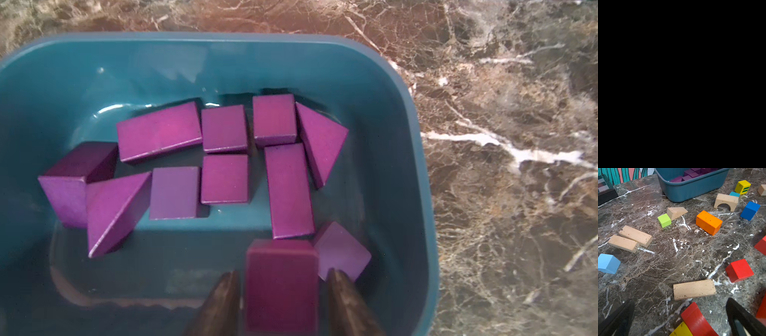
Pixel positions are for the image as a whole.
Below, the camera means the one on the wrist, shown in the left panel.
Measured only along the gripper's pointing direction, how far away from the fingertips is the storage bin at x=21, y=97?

about 8.3 cm

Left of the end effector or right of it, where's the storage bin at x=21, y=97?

left

